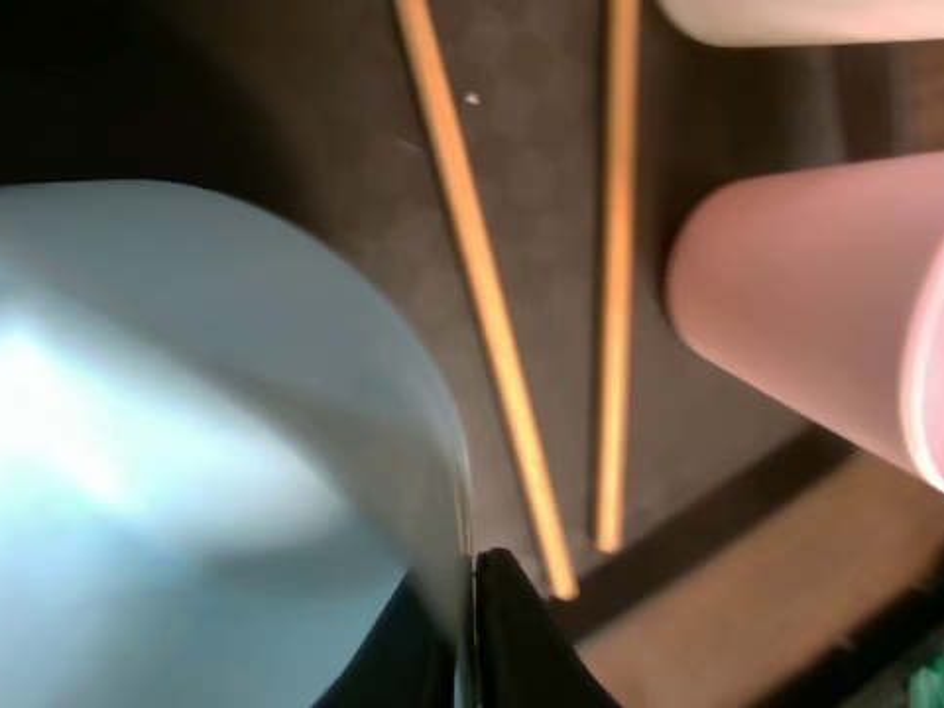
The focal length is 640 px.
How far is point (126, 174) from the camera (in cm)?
13.4
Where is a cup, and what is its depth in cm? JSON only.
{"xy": [876, 278], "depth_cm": 12.2}
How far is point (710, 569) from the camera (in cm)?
24.2
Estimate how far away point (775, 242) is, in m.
0.15
